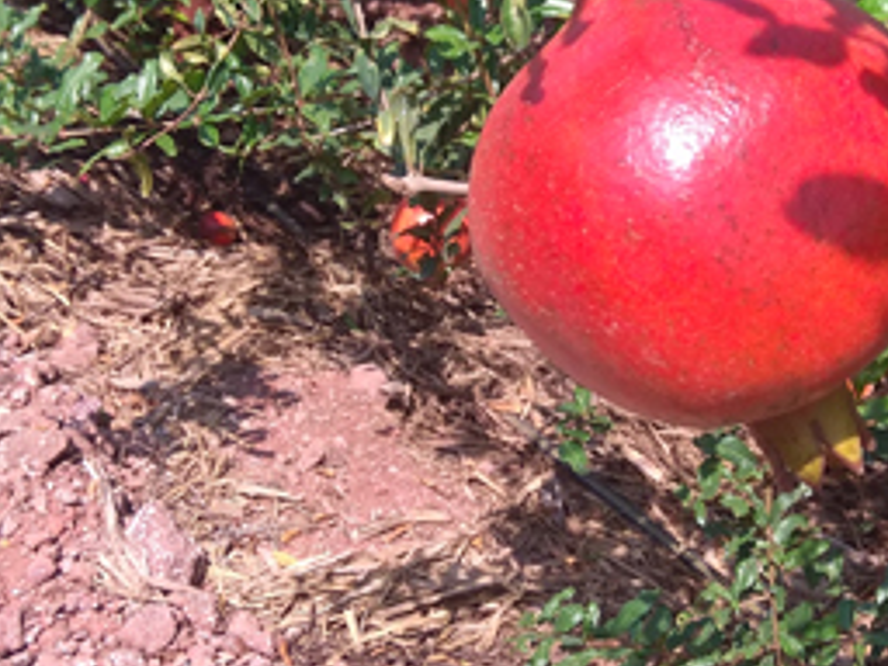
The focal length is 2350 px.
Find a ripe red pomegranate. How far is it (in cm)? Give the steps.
Location: (716, 202)
Edge pixels: (574, 15), (858, 459)
Size in pixels = sqrt((858 - 574)**2 + (459 - 15)**2) = 527 px
Real size ~ 9.0 cm
Distance = focal length * real size / size in pixels = 2350 * 9.0 / 527 = 40.1 cm
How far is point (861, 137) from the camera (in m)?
0.404
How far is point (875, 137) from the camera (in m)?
0.407
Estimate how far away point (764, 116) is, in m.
0.397
